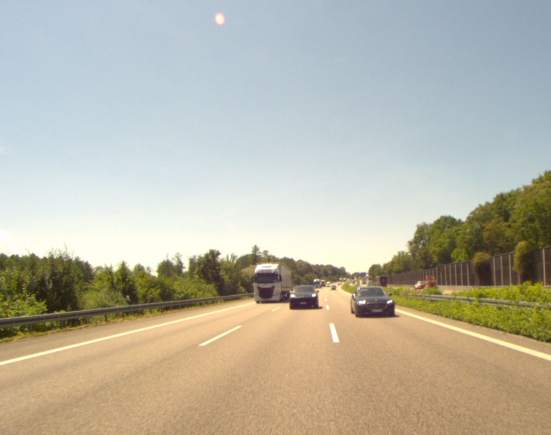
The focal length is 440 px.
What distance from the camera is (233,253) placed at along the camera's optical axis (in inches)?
2755

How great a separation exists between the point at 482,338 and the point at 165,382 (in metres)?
8.72

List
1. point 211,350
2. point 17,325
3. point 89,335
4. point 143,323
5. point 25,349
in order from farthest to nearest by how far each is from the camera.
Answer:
1. point 143,323
2. point 89,335
3. point 17,325
4. point 25,349
5. point 211,350

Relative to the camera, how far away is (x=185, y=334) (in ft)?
52.9

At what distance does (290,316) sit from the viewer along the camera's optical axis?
23214 mm

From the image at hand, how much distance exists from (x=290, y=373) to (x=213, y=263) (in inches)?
2057

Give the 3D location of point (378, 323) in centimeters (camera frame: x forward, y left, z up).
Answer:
(1745, -432, -437)

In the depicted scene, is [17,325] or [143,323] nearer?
[17,325]

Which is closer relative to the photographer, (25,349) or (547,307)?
(547,307)

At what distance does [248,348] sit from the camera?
1161 centimetres

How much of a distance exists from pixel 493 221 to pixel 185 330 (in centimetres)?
6596

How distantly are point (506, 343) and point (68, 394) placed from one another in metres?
9.92

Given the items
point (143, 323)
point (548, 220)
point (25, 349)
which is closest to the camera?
point (25, 349)

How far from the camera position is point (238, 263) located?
69.3 meters

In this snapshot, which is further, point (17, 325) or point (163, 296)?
point (163, 296)

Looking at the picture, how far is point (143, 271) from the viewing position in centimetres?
3805

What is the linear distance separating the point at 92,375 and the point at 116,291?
23730 mm

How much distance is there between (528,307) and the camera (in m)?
13.1

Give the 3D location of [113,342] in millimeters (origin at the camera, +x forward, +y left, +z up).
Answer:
(14655, 5222, -4138)

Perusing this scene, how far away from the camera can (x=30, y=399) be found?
23.3ft

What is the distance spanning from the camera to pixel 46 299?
22.8 m

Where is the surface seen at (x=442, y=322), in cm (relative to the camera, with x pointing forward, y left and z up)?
(1683, -683, -422)

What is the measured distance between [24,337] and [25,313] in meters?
2.11
